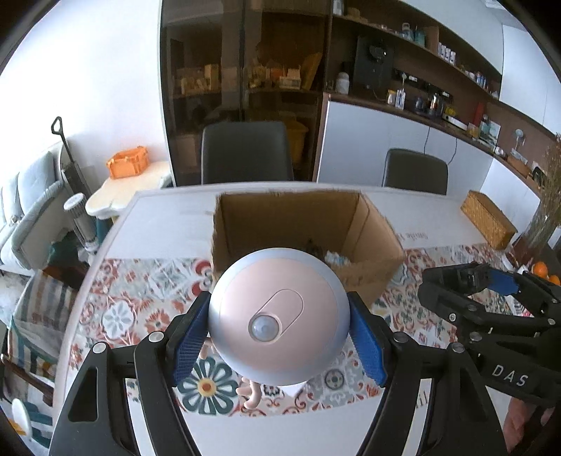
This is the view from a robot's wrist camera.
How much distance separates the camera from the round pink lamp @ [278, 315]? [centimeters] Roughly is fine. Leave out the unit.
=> 9
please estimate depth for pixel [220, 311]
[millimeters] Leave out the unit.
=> 92
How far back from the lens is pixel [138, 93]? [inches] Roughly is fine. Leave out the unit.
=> 40
